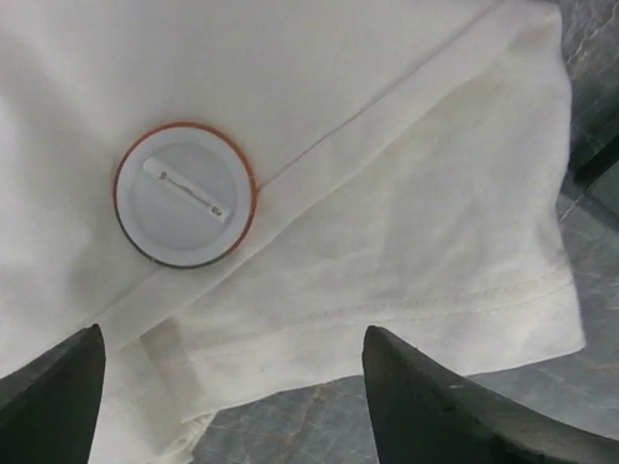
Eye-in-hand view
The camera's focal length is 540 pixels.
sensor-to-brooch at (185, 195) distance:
16.4 cm.
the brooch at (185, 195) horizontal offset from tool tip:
Left: 1.5 cm.
